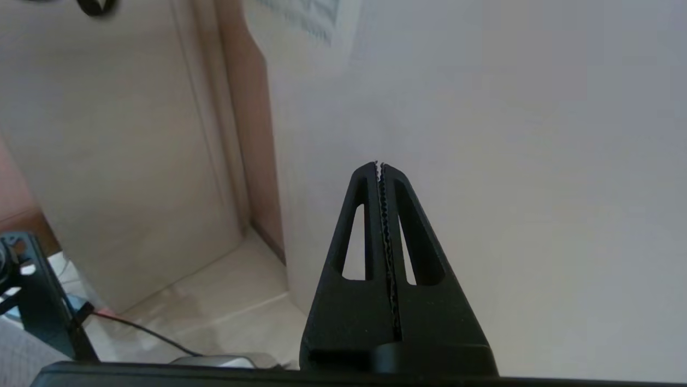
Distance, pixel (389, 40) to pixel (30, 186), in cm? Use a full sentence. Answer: The real-world distance between pixel (389, 40) and pixel (30, 186) is approximately 77.2 centimeters.
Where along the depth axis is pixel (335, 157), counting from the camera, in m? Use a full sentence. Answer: Pixel (335, 157) lies at roughly 0.539 meters from the camera.
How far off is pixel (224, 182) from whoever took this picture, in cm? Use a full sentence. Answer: Looking through the camera, pixel (224, 182) is about 102.0 centimeters away.
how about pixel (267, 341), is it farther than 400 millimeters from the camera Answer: Yes
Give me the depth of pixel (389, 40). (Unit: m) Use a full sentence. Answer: Pixel (389, 40) has a depth from the camera of 0.359 meters.
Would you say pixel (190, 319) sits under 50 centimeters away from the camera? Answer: No
